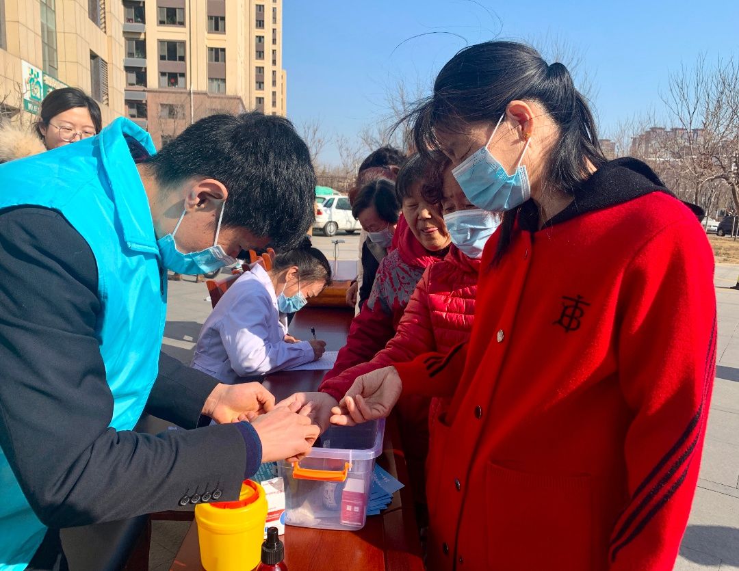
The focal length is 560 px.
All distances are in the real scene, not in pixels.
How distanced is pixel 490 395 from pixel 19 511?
0.95 meters

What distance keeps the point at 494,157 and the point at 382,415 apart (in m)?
0.71

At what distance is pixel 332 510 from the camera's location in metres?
1.32

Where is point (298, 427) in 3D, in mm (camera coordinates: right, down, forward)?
(-163, 326, 1298)

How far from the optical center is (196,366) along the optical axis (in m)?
2.76

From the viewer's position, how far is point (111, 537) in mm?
1650

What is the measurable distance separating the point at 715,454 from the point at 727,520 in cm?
86

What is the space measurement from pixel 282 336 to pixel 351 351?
2.94ft

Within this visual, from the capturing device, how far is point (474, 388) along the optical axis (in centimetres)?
123

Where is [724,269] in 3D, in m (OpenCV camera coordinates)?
(8.82, -0.39, 14.02)

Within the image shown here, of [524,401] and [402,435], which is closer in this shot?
[524,401]

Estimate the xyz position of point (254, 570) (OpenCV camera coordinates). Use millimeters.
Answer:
(-232, 575, 1137)

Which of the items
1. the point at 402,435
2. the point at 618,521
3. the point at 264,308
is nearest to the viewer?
the point at 618,521

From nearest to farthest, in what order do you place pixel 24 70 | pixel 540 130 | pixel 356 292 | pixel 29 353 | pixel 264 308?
pixel 29 353, pixel 540 130, pixel 264 308, pixel 356 292, pixel 24 70

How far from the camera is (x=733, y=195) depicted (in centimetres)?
1523

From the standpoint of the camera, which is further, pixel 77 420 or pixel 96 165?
pixel 96 165

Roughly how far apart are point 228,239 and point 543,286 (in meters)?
0.71

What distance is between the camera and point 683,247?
3.13 feet

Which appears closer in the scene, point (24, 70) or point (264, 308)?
point (264, 308)

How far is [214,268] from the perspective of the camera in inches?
53.6

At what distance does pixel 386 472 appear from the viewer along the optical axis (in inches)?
60.9

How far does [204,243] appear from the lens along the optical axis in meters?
1.28

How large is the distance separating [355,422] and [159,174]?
2.58ft
